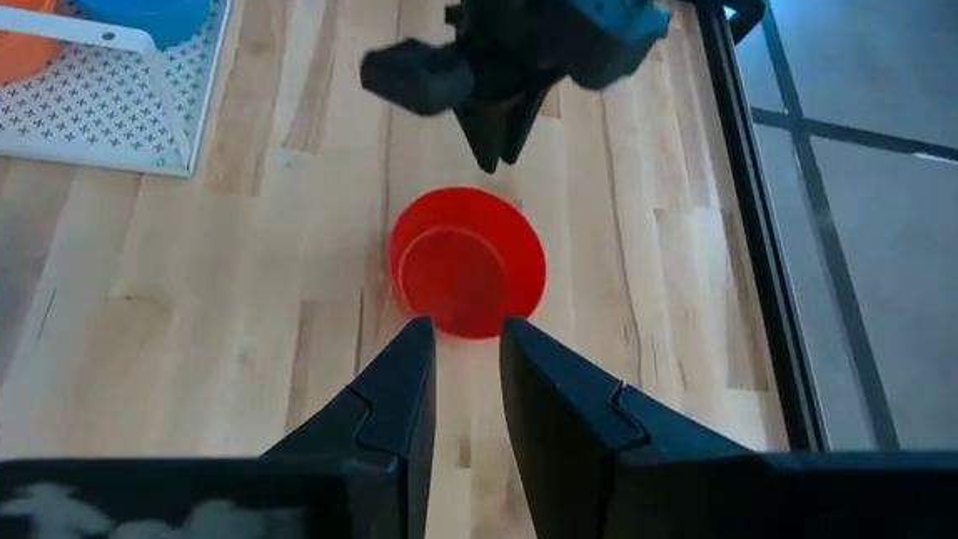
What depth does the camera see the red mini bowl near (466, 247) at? Somewhere near 45.0cm.
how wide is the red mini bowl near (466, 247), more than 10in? no
